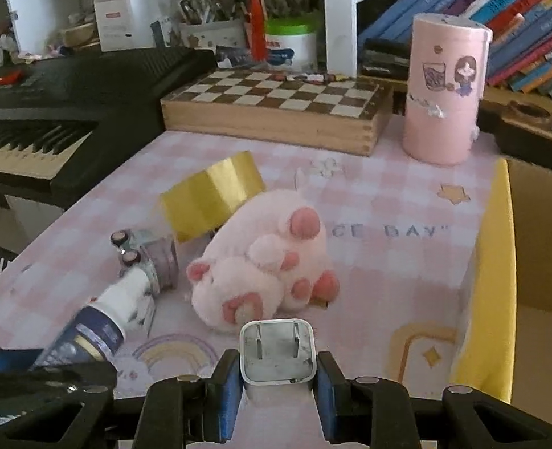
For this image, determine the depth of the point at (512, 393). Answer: 9.3 inches
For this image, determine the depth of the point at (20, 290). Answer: 13.4 inches
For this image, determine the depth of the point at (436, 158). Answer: 18.1 inches
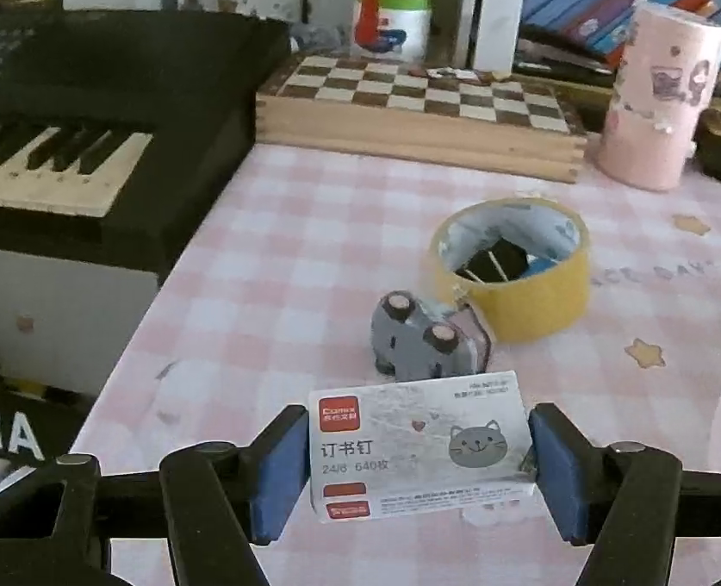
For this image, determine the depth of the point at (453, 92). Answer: 22.5 inches
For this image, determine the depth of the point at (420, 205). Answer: 19.2 inches
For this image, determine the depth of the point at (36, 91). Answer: 21.6 inches
